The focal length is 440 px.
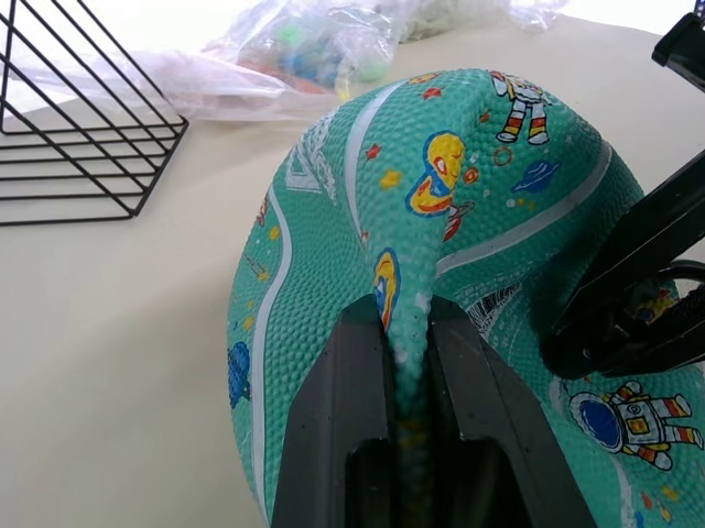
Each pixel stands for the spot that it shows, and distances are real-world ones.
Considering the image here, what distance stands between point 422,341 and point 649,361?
0.335 feet

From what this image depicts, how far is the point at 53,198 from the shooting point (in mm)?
350

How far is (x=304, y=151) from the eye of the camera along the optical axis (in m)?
0.133

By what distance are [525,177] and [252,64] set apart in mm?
425

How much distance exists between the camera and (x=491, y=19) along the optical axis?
2.016 feet

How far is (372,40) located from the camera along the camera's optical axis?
0.503 metres

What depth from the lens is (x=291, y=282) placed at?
0.125 m

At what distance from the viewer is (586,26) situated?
2.005ft

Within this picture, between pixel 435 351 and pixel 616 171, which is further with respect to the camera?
pixel 616 171

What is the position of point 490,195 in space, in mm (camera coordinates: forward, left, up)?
(111, -36, 18)

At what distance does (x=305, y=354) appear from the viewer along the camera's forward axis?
0.104 m

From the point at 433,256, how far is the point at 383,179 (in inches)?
0.70

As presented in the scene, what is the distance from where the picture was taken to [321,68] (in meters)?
0.459

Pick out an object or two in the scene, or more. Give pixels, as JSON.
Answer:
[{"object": "teal ball", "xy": [463, 164]}]

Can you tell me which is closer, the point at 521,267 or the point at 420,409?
the point at 420,409

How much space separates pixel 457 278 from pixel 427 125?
0.051 metres

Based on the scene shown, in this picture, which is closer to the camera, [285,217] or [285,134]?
[285,217]

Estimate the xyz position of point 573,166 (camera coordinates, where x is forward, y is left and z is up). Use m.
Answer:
(0.120, -0.062, 0.028)
